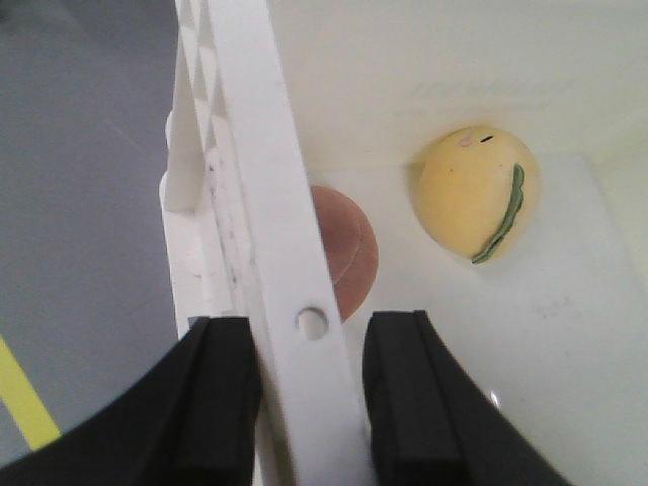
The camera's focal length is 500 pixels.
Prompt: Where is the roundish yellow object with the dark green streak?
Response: It is inside the white container, near a reddish-brown object.

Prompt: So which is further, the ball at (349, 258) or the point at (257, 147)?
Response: the ball at (349, 258)

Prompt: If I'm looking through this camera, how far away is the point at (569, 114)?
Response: 360 millimetres

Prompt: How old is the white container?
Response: Can't tell from the photo

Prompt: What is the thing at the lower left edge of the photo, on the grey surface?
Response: A yellow stripe

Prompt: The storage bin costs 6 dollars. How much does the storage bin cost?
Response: The storage bin costs 6 dollars.

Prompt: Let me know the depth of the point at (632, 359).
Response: 377 millimetres

